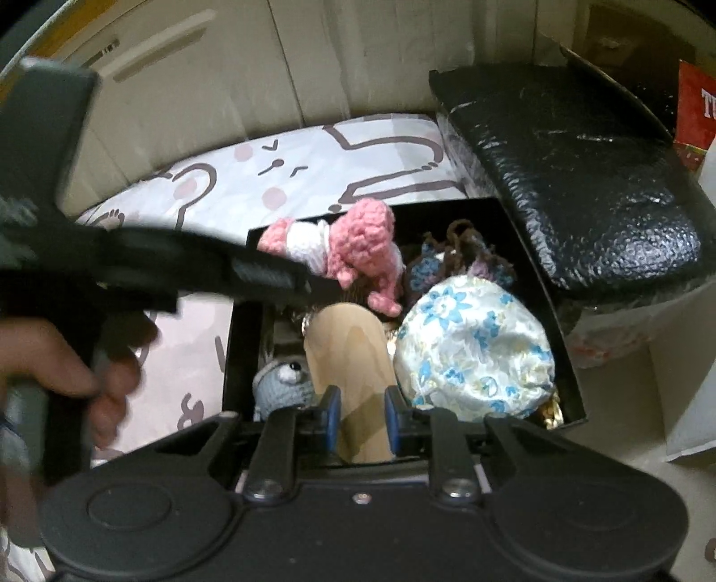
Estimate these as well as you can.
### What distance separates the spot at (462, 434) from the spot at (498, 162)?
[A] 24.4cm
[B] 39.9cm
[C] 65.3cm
[A] 24.4cm

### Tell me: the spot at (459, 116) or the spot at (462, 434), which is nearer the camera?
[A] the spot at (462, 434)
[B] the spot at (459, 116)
[A] the spot at (462, 434)

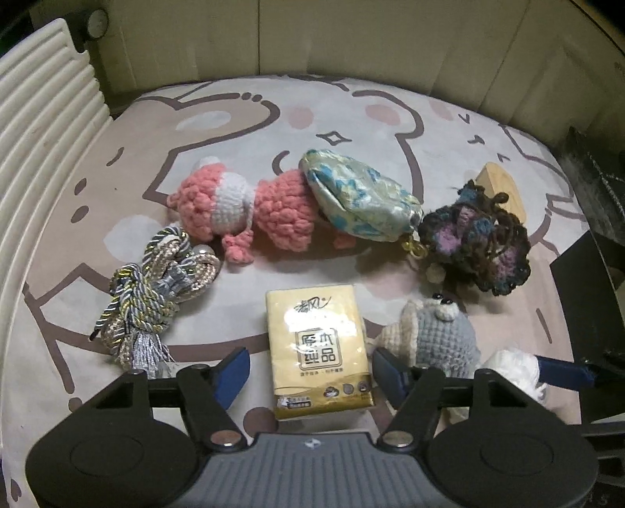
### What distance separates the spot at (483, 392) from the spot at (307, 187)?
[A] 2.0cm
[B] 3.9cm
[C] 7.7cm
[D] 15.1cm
[D] 15.1cm

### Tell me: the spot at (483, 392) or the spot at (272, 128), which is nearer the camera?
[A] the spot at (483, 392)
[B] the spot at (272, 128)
[A] the spot at (483, 392)

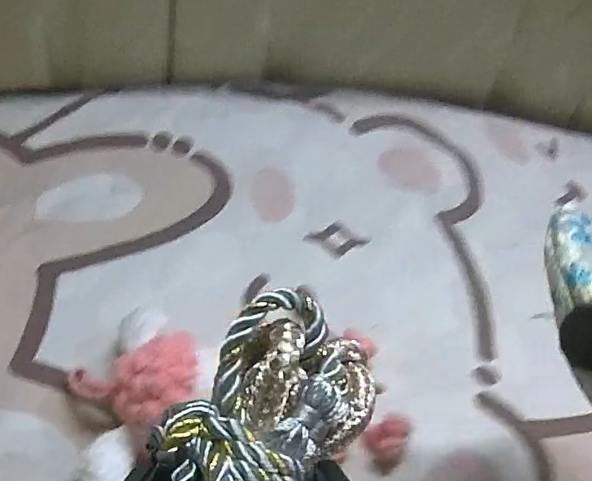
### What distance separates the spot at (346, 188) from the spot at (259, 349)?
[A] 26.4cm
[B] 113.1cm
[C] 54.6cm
[A] 26.4cm

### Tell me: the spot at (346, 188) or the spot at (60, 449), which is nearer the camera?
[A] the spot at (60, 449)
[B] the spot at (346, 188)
[A] the spot at (60, 449)

